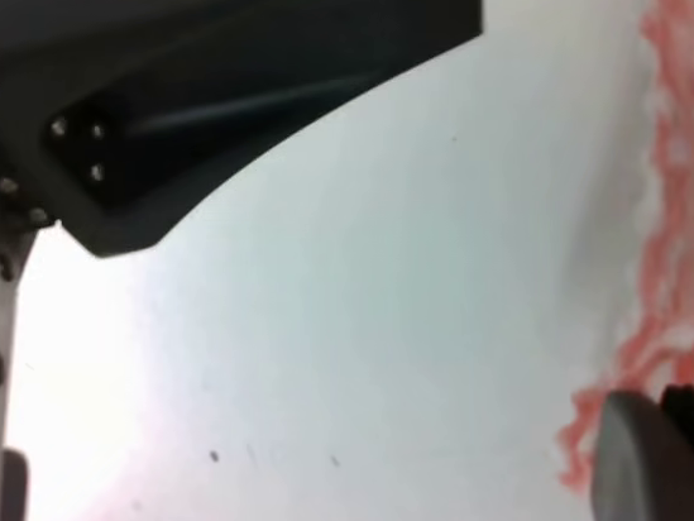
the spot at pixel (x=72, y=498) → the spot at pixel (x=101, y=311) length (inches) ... 3.2
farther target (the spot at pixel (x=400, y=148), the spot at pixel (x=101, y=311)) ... spot at pixel (x=101, y=311)
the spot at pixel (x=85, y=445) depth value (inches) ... 10.7
